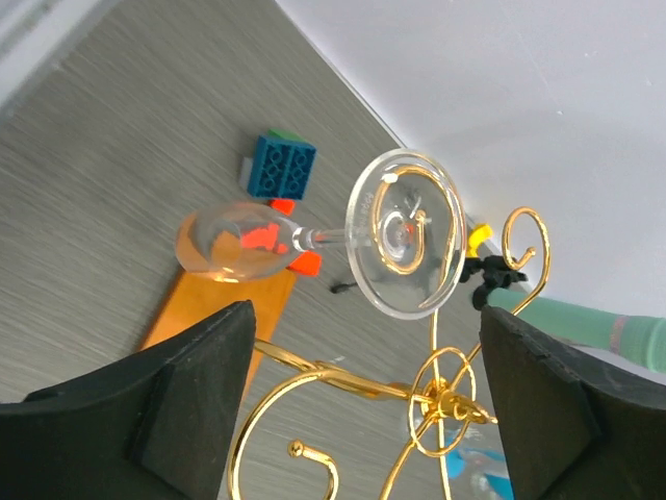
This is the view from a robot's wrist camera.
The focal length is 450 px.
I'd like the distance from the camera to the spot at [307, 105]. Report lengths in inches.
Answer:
23 in
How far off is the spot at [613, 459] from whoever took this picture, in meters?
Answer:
0.06 m
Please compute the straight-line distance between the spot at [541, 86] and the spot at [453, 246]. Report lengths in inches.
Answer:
17 in
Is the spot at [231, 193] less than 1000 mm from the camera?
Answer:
yes
